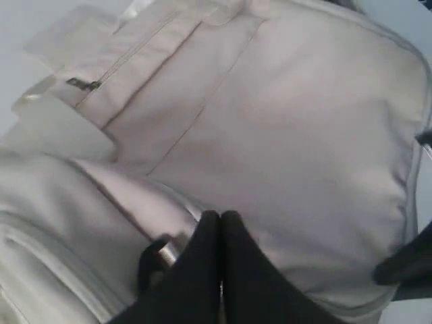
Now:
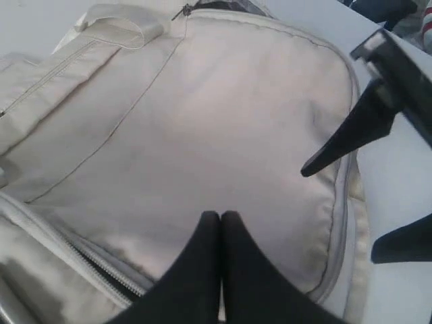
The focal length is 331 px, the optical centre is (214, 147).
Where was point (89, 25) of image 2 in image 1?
out of view
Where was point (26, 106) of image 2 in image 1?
[120, 77]
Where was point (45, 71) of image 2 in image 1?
[131, 40]
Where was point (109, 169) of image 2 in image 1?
[199, 149]
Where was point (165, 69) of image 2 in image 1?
[248, 50]
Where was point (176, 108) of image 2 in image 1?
[257, 91]
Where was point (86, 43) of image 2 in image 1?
[167, 12]
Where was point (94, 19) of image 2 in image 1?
out of view
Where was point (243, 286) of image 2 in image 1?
on the gripper
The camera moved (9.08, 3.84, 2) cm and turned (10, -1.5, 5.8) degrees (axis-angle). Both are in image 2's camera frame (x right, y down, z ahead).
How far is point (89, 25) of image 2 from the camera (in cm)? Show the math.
In image 1: out of view, so can't triangulate
Depth ≈ 39.4 cm
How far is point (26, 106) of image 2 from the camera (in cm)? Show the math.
In image 1: (120, 77)
Lens distortion: small
With the camera's turn undone = (120, 77) rotated by (-10, 1.5, -5.8) degrees = (127, 145)
Parallax in x = 127 - 26 = 101 px
Pixels from centre = 127 - 214 = -87 px
Depth = (focal length · move right - pixels from centre · move ahead) / parallax = (331 · 9.08 - (-87) · 2) / 101 = (3005.48 - (-174)) / 101 = 3179.48 / 101 = 31.5 cm
